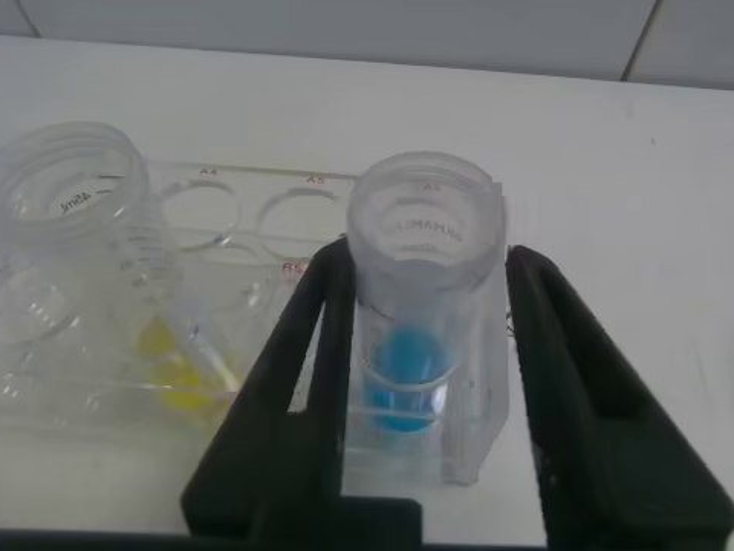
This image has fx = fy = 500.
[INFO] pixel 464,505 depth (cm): 17.6
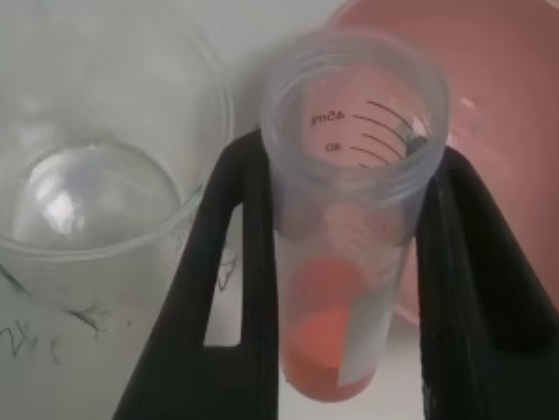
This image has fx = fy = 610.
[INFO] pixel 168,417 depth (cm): 7.3
